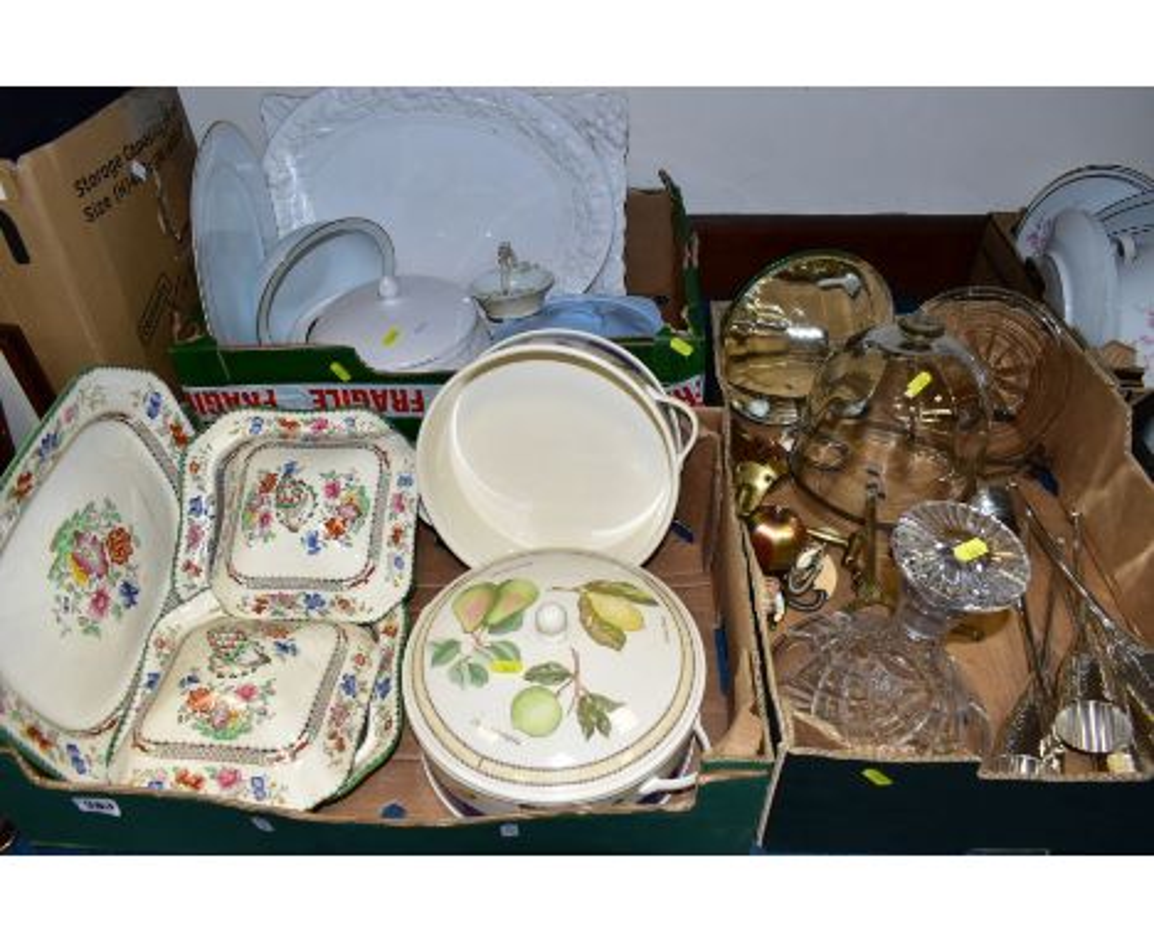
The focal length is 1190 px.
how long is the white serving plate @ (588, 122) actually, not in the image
around 39.6 cm

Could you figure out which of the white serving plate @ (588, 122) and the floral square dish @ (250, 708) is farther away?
the white serving plate

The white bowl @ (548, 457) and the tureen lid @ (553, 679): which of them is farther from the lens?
the white bowl

